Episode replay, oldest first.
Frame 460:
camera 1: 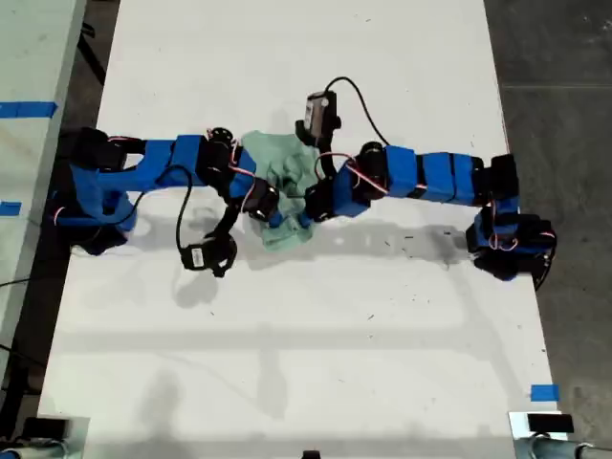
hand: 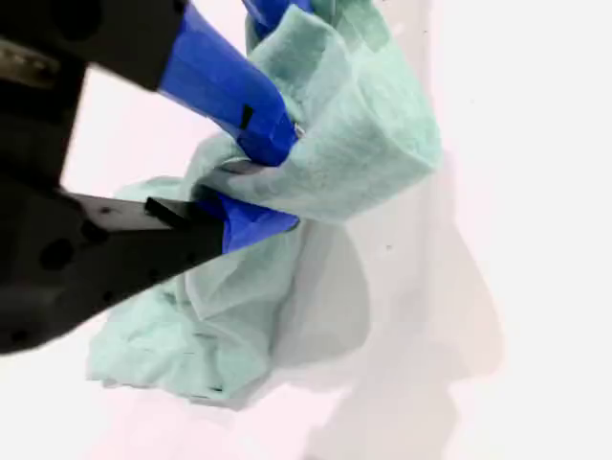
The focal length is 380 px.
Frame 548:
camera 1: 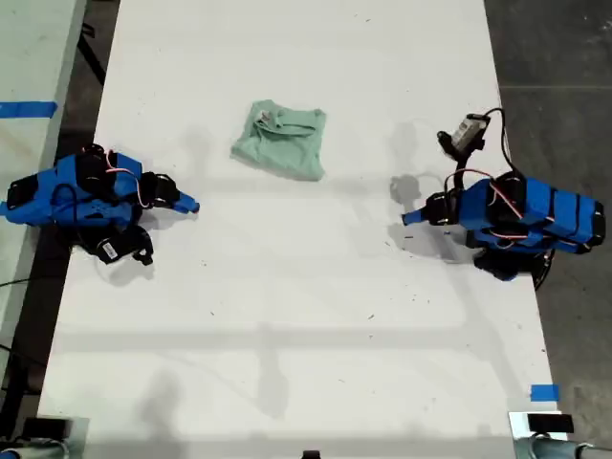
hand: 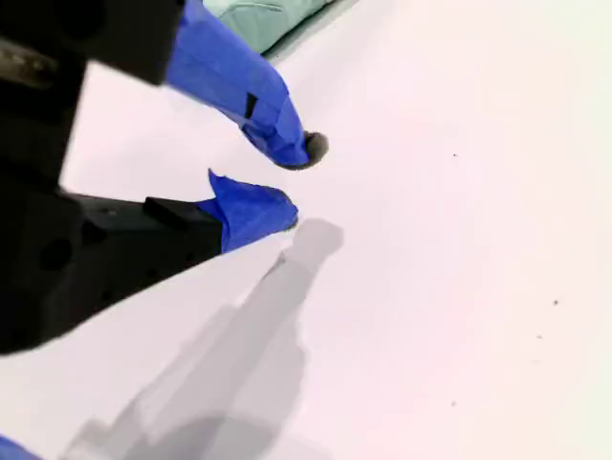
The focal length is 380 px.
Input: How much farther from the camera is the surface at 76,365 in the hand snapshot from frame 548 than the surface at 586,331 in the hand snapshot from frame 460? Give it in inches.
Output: 1.7
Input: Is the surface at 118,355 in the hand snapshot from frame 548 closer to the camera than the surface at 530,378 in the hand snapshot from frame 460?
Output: nope
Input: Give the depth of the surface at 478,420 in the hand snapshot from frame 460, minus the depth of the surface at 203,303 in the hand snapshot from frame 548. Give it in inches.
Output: -1.1
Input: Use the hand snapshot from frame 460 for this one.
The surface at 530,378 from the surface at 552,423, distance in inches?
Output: 0.5
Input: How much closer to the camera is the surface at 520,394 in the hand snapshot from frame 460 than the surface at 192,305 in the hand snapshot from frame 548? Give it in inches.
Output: 1.3
